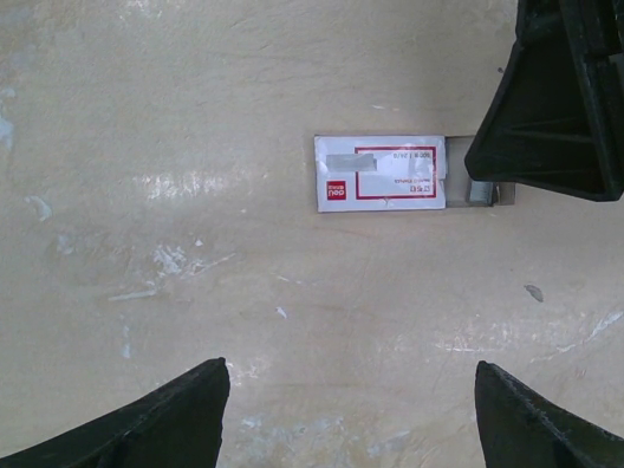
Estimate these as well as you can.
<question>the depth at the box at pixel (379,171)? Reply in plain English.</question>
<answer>The box at pixel (379,171) is at a depth of 26.6 cm.</answer>
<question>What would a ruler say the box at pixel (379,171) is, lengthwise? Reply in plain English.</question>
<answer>The physical length of the box at pixel (379,171) comes to roughly 6.8 cm.</answer>
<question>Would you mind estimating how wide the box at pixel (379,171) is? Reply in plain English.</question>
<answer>The breadth of the box at pixel (379,171) is about 3.8 cm.</answer>
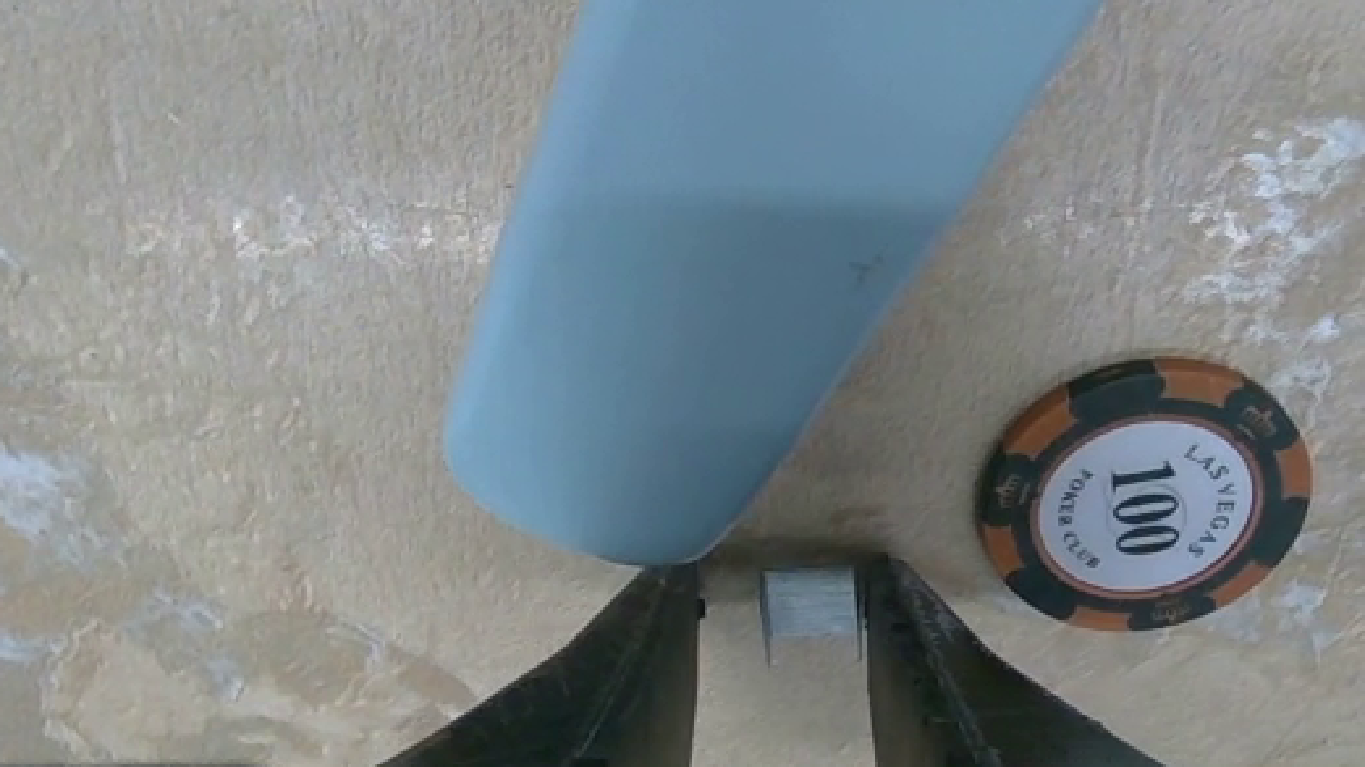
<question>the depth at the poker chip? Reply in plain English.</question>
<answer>The poker chip is at a depth of 13.7 cm.</answer>
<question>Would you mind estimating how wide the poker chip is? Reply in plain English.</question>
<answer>The breadth of the poker chip is about 4.0 cm.</answer>
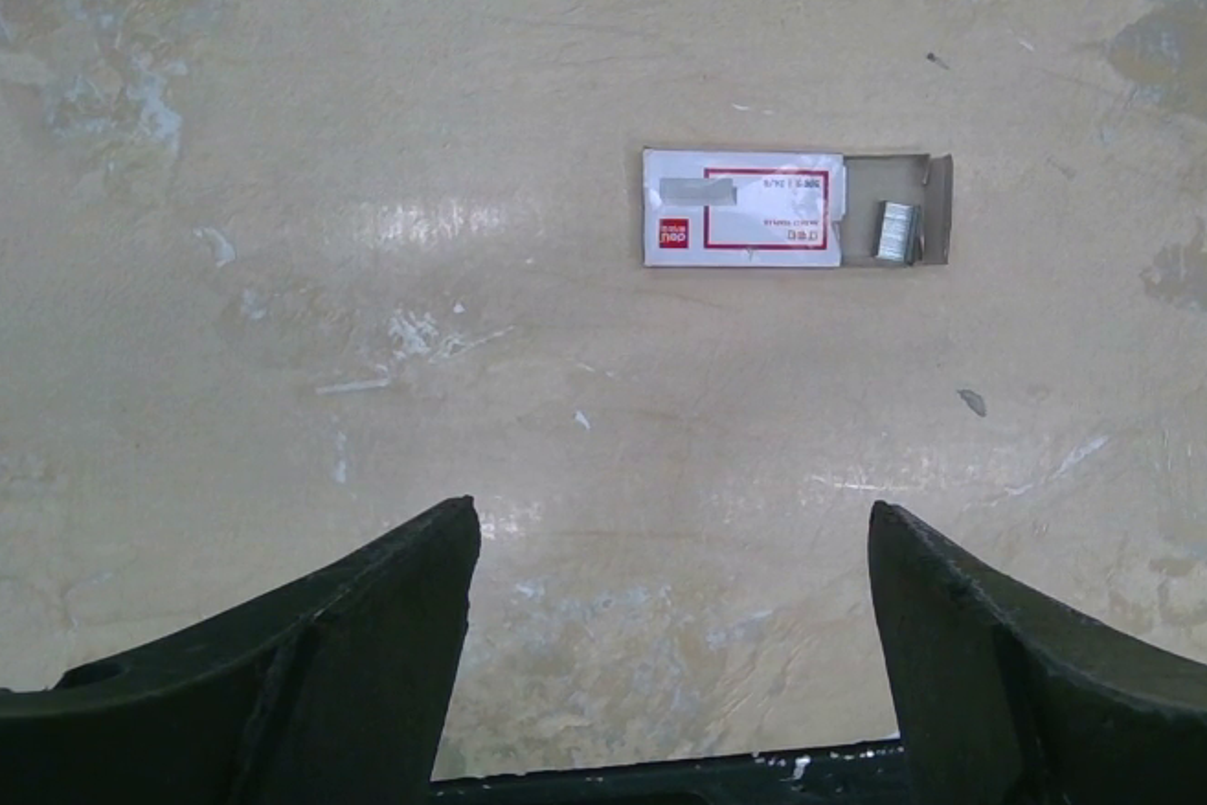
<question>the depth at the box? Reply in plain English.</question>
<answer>The box is at a depth of 26.8 cm.</answer>
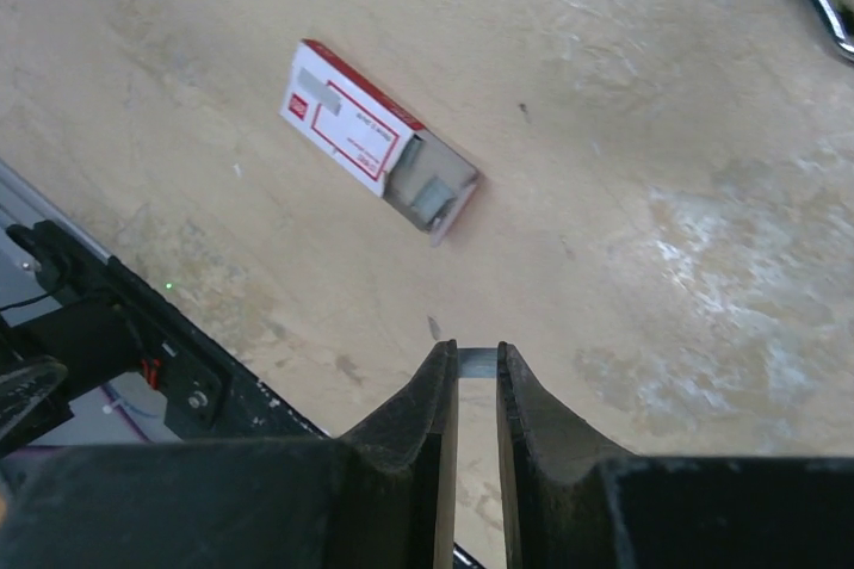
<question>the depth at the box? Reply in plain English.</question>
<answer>The box is at a depth of 23.8 cm.</answer>
